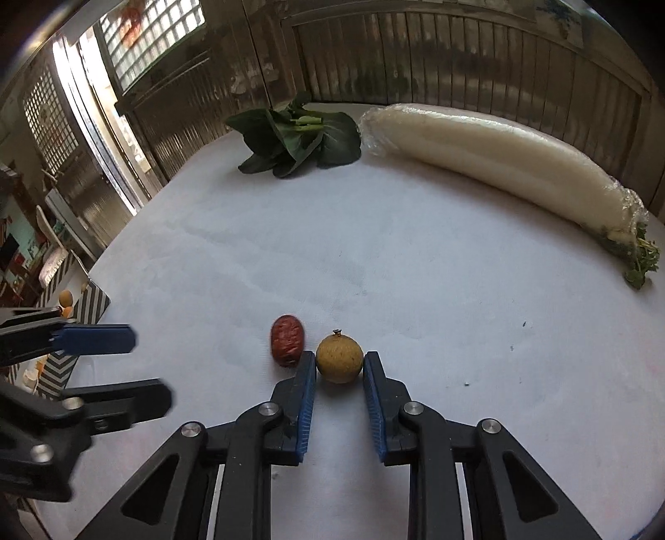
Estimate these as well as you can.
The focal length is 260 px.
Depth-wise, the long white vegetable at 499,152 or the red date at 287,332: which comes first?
The red date sits closer.
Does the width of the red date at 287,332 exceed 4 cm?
nope
